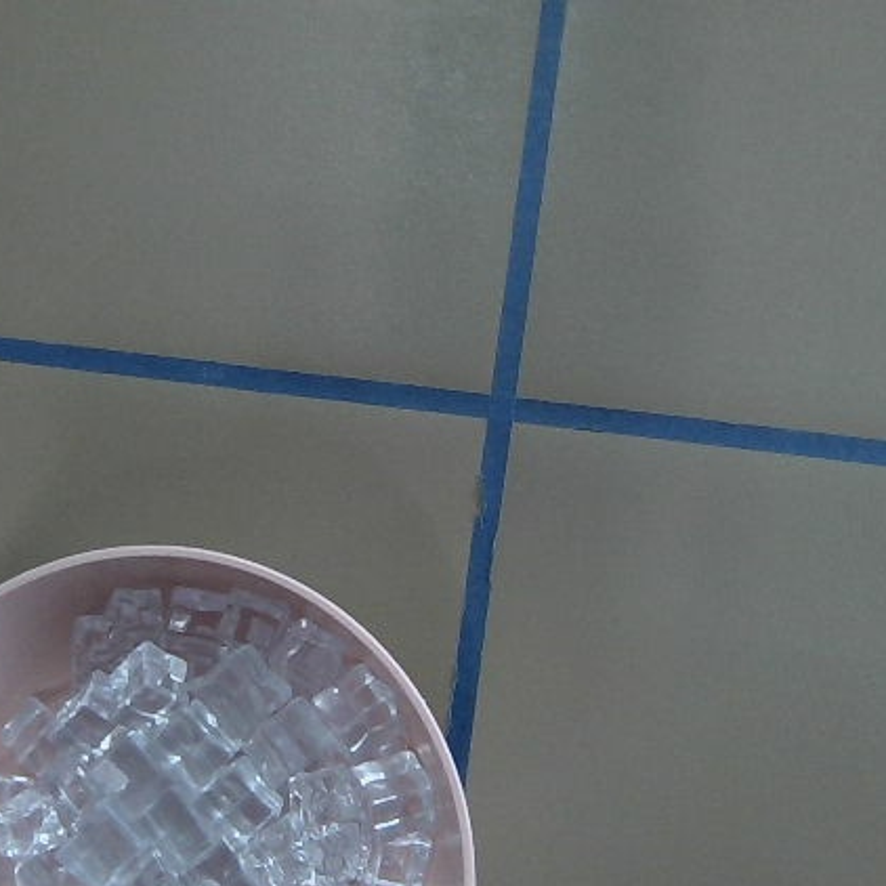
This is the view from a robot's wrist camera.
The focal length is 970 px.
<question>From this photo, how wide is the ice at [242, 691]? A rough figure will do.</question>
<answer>3cm</answer>
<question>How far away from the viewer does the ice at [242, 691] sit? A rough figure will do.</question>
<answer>34cm</answer>
